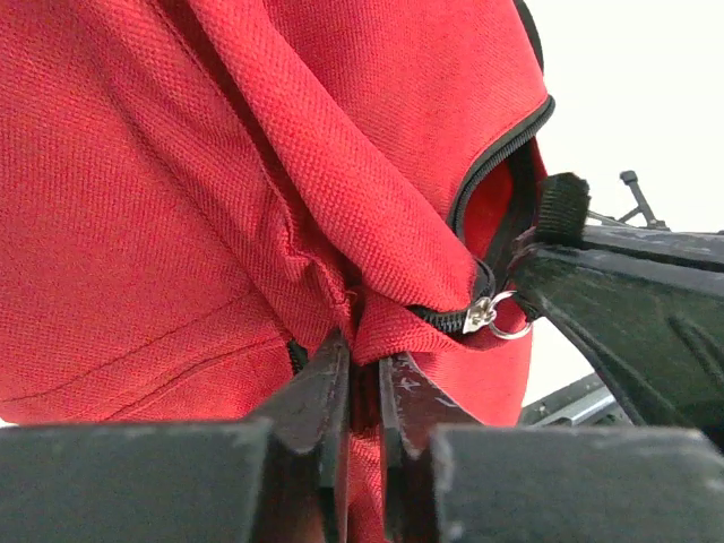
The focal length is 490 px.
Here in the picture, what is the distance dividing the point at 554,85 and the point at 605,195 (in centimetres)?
16.0

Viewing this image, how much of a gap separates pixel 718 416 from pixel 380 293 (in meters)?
0.08

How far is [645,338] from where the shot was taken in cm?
10.5

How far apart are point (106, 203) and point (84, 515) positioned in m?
0.11

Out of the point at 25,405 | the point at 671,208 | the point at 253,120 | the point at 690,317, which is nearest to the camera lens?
the point at 690,317

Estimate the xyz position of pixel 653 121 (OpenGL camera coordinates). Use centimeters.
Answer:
(38.5, 19.8, -63.0)

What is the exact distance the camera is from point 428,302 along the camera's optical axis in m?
0.12

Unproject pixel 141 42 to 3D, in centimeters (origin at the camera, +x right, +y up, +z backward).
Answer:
(-4.9, 5.1, -11.0)

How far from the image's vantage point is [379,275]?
11.7 cm

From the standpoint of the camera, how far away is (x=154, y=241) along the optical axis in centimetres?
13.4

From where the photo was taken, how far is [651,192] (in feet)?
2.10

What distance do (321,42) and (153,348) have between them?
3.90 inches

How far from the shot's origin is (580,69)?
1.594ft

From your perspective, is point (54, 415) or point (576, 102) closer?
point (54, 415)

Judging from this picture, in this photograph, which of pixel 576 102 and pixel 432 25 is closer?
pixel 432 25

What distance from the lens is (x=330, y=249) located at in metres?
0.13

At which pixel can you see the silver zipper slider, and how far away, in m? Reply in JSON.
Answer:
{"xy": [483, 311], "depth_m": 0.125}

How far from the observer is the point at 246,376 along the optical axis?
0.494ft
